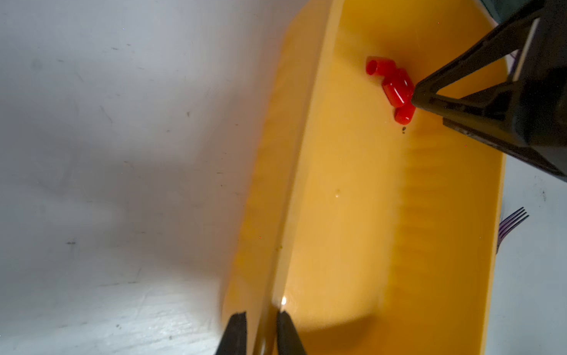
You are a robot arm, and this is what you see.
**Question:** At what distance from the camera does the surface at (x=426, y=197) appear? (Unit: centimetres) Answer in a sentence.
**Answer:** The surface at (x=426, y=197) appears at a camera distance of 20.6 centimeters.

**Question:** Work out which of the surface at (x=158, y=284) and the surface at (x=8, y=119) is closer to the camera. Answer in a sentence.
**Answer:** Of the surface at (x=158, y=284) and the surface at (x=8, y=119), the one in front from the camera's view is the surface at (x=8, y=119).

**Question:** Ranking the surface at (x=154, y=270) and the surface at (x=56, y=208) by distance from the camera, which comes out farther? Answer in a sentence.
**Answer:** Comparing how far the surface at (x=154, y=270) and the surface at (x=56, y=208) are from the camera, the farther is the surface at (x=154, y=270).

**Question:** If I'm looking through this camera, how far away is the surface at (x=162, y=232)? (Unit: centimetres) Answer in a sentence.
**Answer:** The estimated depth of the surface at (x=162, y=232) from the camera is 12.7 centimeters.

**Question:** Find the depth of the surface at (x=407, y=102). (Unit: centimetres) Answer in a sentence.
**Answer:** The camera is separated from the surface at (x=407, y=102) by 20.4 centimeters.

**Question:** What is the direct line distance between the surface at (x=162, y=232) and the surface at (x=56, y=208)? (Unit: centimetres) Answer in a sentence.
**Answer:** The actual distance between the surface at (x=162, y=232) and the surface at (x=56, y=208) is close to 4.6 centimeters.

